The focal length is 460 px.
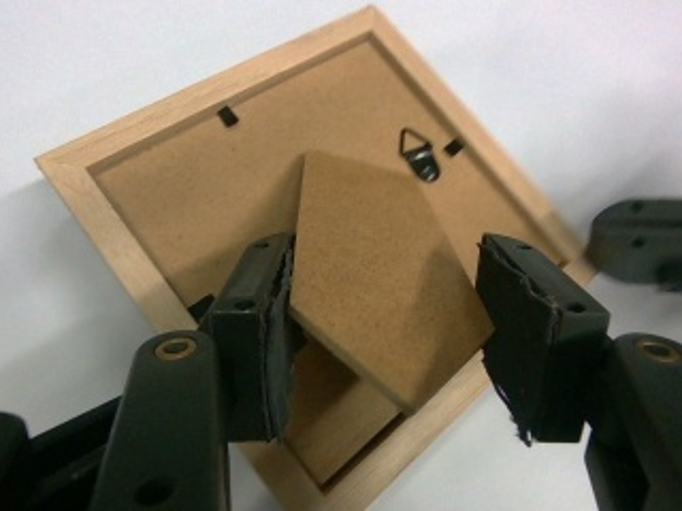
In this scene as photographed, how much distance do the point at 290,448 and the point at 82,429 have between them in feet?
0.201

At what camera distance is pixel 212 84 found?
138 mm

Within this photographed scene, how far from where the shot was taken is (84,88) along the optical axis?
0.162 meters

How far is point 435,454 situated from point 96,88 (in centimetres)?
17.0

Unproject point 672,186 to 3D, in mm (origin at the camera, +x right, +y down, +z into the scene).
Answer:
(151, -32, 208)

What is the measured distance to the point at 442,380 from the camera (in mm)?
76

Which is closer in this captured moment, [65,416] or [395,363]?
[395,363]

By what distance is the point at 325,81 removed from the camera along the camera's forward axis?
0.497ft

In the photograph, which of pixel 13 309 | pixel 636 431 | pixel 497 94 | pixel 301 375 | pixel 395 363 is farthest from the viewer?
pixel 497 94

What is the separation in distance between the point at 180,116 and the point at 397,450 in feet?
0.356

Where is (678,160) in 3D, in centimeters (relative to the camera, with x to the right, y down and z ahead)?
(15.8, -4.4, 21.4)

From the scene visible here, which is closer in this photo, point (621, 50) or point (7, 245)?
point (7, 245)

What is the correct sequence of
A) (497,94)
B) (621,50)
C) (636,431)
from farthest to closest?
(621,50), (497,94), (636,431)

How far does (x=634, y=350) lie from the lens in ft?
0.207

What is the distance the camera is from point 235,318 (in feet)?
0.223

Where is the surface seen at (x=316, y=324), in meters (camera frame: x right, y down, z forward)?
(-0.004, 0.012, 0.077)

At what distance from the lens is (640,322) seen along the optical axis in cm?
18.0

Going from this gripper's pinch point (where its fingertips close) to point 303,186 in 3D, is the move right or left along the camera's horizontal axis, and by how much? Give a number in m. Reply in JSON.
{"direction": "left", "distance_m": 0.020}

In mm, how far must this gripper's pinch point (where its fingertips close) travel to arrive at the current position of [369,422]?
36

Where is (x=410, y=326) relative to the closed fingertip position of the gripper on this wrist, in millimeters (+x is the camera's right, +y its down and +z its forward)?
(1, 5, -32)

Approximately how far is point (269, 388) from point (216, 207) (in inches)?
2.80

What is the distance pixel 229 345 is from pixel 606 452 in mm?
55

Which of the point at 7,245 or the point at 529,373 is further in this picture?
the point at 7,245

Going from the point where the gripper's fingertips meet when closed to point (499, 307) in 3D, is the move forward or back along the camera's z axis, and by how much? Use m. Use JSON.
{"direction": "back", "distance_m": 0.029}

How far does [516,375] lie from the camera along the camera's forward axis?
0.077m

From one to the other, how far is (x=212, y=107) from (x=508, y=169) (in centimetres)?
9.6

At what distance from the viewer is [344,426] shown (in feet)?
0.384
